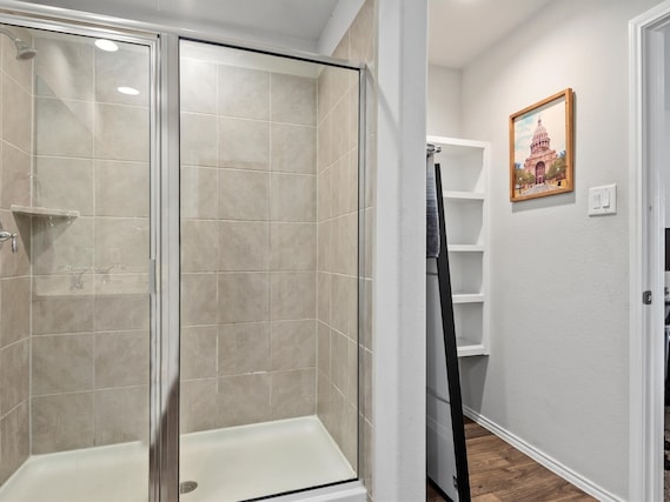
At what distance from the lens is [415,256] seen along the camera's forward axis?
4.63 feet

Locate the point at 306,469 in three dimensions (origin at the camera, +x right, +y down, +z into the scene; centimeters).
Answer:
(-11, 90, 168)

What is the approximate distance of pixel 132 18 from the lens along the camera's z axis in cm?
216

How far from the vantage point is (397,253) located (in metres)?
1.40

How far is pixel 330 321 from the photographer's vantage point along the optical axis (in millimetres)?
1895

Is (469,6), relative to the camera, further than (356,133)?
Yes

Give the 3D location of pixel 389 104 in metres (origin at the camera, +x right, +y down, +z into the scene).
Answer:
(0.19, -0.52, 1.44)

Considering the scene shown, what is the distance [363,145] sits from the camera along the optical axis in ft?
5.38

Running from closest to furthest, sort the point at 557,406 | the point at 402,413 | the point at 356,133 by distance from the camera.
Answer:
the point at 402,413 < the point at 356,133 < the point at 557,406

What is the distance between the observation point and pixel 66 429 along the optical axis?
1528mm

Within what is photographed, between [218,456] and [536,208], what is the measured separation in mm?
1984

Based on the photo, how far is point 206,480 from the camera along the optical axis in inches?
63.5

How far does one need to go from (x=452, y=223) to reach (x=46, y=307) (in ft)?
7.27

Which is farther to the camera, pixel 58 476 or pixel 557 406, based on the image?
pixel 557 406

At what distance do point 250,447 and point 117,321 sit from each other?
0.83m

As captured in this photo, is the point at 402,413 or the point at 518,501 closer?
the point at 402,413

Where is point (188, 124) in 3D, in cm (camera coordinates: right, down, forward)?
(-59, -51, 166)

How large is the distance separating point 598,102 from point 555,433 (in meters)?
1.60

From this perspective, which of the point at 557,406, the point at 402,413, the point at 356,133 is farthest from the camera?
the point at 557,406

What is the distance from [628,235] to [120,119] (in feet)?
6.75

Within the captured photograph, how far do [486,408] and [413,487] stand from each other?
1337 millimetres

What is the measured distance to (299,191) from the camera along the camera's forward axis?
77.0 inches

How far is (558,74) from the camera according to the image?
79.5 inches
